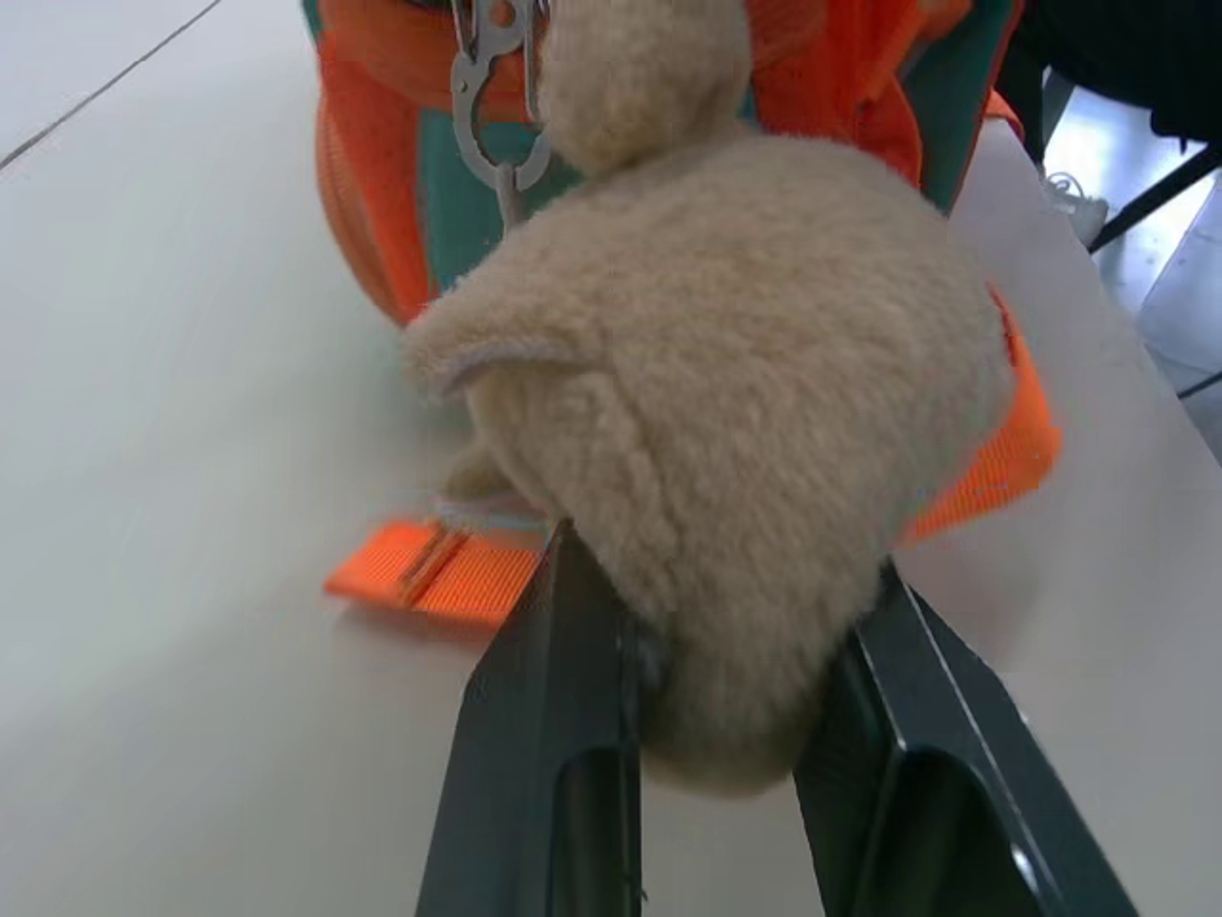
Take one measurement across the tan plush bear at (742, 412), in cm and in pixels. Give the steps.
Real span ≈ 5.2 cm
Endpoints: (486, 258), (916, 517)
Span in the image = sqrt((916 - 486)^2 + (517 - 258)^2) = 502 px
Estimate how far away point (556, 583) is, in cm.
6.7
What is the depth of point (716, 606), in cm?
6.4
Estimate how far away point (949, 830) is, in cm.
6.0
